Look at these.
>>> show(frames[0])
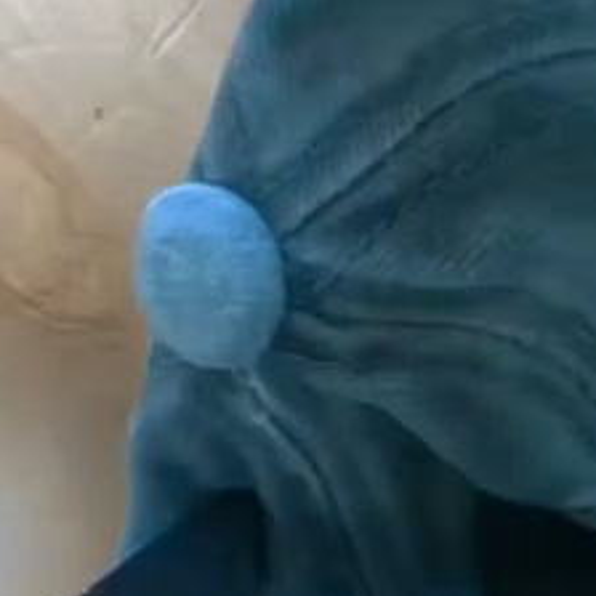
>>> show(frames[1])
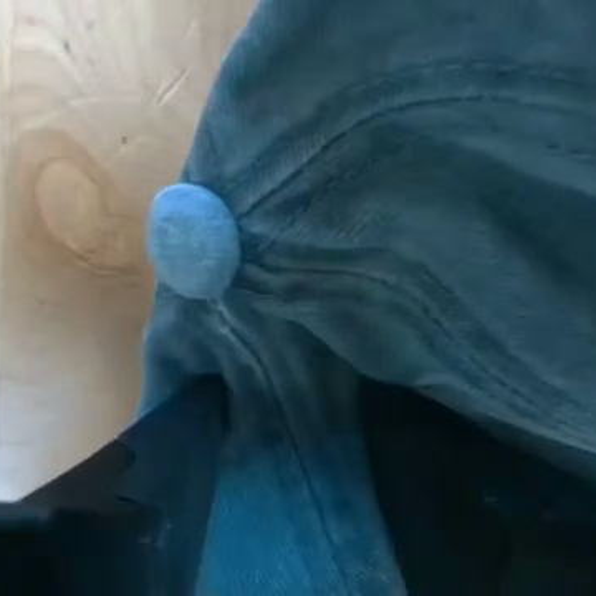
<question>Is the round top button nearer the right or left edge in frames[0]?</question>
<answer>left</answer>
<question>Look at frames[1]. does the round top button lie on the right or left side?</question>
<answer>left</answer>
